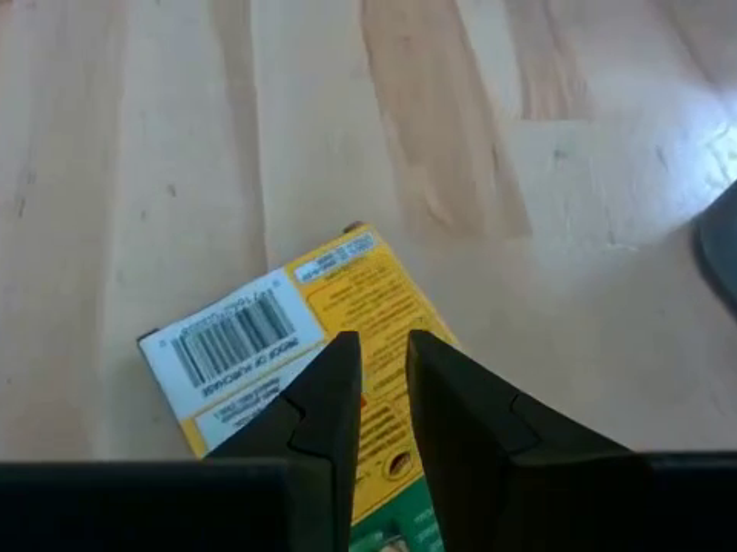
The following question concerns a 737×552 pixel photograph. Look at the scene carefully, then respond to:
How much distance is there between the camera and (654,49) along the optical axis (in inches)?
8.55

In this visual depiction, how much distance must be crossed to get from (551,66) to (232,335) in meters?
0.165

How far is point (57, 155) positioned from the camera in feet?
0.516

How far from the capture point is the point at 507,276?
15.8 centimetres

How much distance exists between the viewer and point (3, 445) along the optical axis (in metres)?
0.119

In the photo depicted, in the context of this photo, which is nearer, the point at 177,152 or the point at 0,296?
the point at 0,296

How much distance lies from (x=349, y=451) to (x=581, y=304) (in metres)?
0.113

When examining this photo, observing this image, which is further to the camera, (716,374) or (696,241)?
(696,241)

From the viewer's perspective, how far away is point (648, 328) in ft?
0.514

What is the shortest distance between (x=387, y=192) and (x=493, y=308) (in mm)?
51

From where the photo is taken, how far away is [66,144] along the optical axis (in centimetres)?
15.9

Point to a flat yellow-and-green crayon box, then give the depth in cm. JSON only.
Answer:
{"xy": [241, 338], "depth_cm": 13.7}

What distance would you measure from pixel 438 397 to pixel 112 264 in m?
0.106

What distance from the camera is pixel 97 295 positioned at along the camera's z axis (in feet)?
0.455

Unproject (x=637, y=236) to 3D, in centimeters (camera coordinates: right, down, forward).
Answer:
(9.0, -1.3, 17.2)

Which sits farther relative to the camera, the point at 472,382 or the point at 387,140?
the point at 387,140

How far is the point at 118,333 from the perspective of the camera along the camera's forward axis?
13.5cm

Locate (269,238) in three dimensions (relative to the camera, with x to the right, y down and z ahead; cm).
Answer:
(-3.1, -1.2, 15.4)
